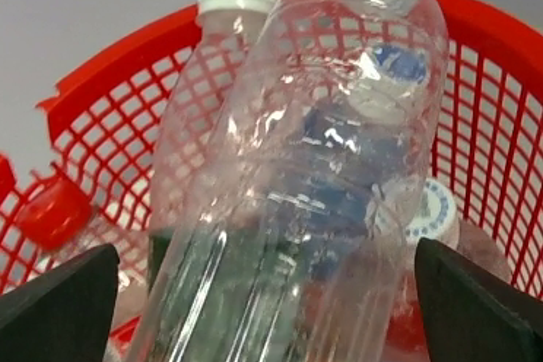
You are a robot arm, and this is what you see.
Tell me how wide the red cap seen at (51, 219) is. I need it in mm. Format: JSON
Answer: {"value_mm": 28}
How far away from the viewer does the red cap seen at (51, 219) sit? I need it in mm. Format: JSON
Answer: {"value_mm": 238}
